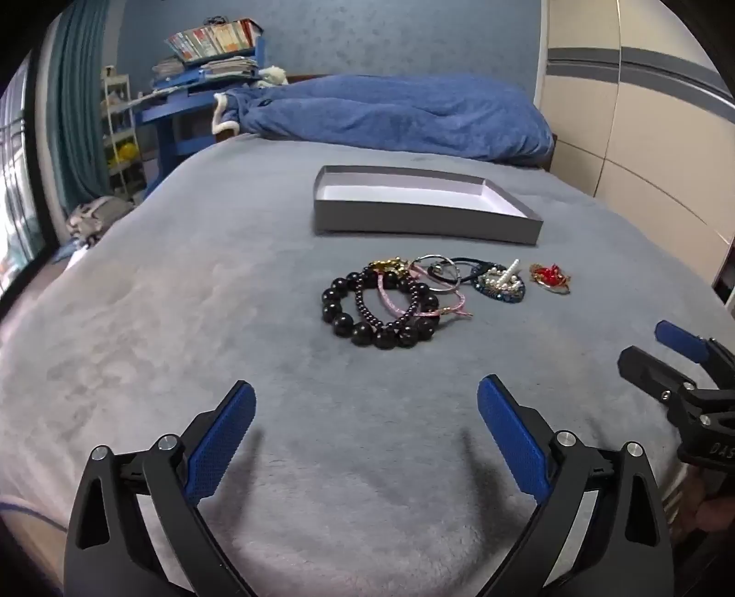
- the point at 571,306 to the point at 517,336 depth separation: 36 mm.
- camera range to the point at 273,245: 275 mm.
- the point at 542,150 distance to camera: 849 mm.
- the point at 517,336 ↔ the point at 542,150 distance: 1087 mm.
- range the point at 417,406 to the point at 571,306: 200 mm.
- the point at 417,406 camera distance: 143 mm.
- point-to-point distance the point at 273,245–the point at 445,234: 191 mm.
